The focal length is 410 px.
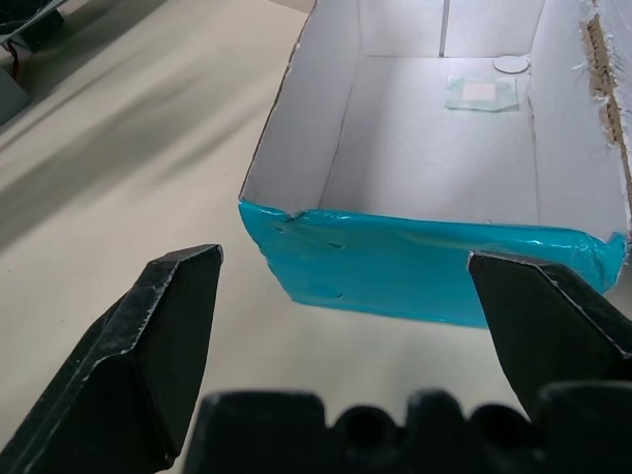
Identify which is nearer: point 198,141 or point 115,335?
point 115,335

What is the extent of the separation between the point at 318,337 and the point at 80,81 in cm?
33.7

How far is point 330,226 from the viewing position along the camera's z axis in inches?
5.14

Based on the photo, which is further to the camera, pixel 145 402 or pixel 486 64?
pixel 486 64

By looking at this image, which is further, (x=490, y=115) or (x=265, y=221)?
(x=490, y=115)

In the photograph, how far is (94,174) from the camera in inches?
11.36

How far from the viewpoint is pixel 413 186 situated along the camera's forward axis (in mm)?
233

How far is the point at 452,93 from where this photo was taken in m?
0.269

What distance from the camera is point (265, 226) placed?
14.0 centimetres

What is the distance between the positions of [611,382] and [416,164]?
19.4 centimetres

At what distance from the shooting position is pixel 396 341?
0.176m

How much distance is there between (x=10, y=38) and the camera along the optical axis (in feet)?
1.266

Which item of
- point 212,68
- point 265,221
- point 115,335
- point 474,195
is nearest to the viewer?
point 115,335

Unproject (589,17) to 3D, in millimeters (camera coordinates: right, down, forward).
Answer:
(120, -97, 179)

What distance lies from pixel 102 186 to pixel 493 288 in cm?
26.7

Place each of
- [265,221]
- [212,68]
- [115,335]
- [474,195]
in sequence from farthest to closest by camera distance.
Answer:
1. [212,68]
2. [474,195]
3. [265,221]
4. [115,335]

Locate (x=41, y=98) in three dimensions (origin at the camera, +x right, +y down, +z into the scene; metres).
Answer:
(-0.244, -0.123, 0.362)

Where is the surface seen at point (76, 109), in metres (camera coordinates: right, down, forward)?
(-0.201, -0.107, 0.342)

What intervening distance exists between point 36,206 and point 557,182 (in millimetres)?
318

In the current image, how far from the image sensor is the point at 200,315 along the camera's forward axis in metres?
0.084

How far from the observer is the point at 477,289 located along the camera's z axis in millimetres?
102

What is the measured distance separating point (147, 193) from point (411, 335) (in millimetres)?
190

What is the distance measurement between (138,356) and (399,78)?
0.901 feet
